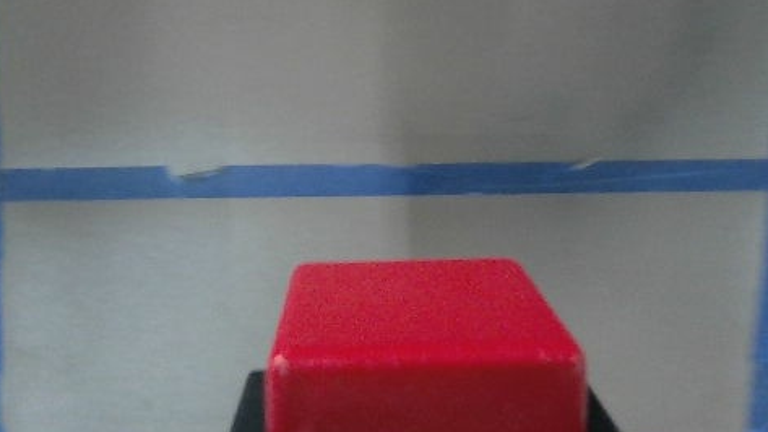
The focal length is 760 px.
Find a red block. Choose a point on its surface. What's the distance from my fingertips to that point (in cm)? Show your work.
Where the fingertips would meet: at (411, 408), depth: about 16.0 cm
Red block: at (426, 387), depth: about 11.8 cm
Forward = object depth - fingertip depth = 11.8 - 16.0 = -4.2 cm
Right of the fingertips: about -0.1 cm
Down from the fingertips: about -1.8 cm
Straight-line distance = sqrt(forward^2 + right^2 + down^2) = sqrt((-4.2)^2 + (-0.1)^2 + (-1.8)^2) = 4.6 cm
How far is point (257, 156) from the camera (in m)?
0.228
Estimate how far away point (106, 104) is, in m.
0.224
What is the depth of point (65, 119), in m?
0.224
